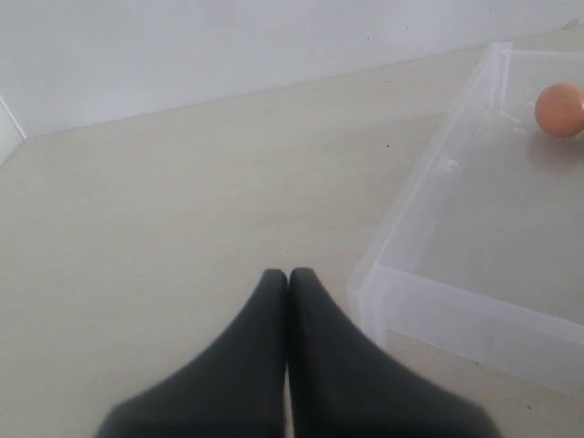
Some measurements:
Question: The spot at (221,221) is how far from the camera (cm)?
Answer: Maybe 41.6 cm.

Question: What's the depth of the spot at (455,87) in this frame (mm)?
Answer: 534 mm, roughly.

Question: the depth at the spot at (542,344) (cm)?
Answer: 24.8 cm or so.

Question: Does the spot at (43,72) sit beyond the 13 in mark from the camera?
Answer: yep

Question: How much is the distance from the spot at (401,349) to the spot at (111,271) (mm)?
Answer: 254 mm

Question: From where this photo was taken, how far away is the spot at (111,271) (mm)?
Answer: The depth is 393 mm.

